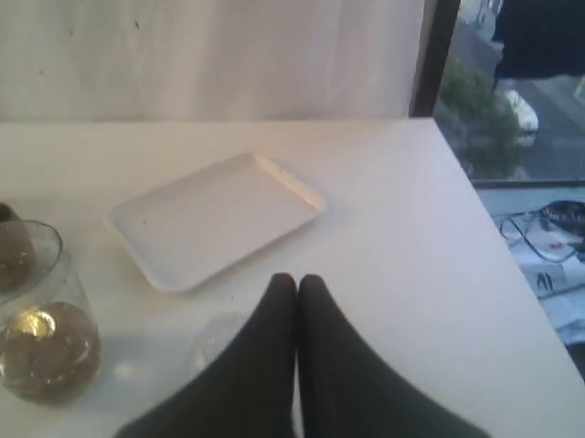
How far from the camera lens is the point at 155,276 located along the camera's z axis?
489mm

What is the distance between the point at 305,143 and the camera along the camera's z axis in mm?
704

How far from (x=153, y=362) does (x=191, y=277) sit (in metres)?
0.100

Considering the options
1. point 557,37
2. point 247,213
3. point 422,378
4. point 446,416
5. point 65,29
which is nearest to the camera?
point 446,416

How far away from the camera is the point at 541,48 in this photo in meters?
1.235

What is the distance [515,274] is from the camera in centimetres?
50.0

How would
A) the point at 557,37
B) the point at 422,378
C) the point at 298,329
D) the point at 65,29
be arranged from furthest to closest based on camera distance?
the point at 557,37 → the point at 65,29 → the point at 422,378 → the point at 298,329

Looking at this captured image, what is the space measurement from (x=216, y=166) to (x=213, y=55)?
183 millimetres

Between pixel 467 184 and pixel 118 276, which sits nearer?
pixel 118 276

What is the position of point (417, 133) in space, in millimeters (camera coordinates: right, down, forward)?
(203, -106, 731)

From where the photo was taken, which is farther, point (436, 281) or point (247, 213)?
point (247, 213)

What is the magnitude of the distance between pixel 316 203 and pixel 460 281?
0.193m

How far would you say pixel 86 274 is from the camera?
0.494 m

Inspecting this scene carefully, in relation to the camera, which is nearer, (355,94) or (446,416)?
(446,416)

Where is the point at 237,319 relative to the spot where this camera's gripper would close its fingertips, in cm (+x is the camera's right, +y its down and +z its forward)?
(-5.6, 8.7, 33.0)

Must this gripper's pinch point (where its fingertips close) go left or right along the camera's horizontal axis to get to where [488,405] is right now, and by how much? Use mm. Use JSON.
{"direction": "right", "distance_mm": 165}

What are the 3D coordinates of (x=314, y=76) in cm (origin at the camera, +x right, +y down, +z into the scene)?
(3.7, -19.6, 71.7)

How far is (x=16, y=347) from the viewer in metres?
0.329

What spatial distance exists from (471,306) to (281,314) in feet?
1.394

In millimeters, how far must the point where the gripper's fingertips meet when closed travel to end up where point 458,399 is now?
334

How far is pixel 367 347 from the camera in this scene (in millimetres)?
81

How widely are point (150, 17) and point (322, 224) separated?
39.3 centimetres

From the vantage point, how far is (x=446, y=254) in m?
0.522

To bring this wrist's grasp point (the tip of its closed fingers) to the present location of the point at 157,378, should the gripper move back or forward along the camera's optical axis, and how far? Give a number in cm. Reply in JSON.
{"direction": "forward", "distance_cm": 28.2}

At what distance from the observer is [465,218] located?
0.570 meters

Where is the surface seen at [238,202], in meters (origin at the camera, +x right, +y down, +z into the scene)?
(-0.070, 0.004, 0.589)

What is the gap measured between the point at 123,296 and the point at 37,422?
5.27 inches
